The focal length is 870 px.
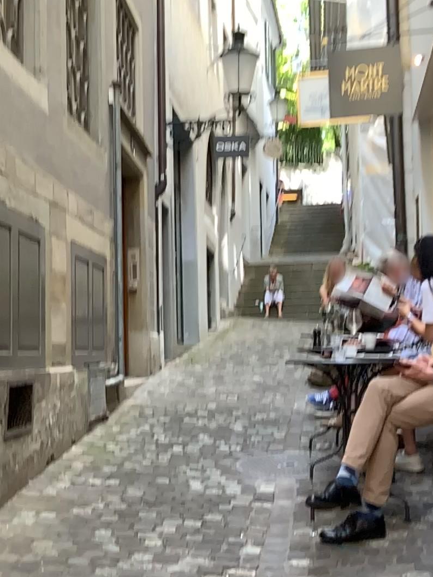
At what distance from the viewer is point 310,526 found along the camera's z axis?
389cm

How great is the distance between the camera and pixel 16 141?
15.9ft

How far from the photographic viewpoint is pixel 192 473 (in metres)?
4.98

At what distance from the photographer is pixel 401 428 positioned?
379cm

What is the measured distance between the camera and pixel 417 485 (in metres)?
4.47
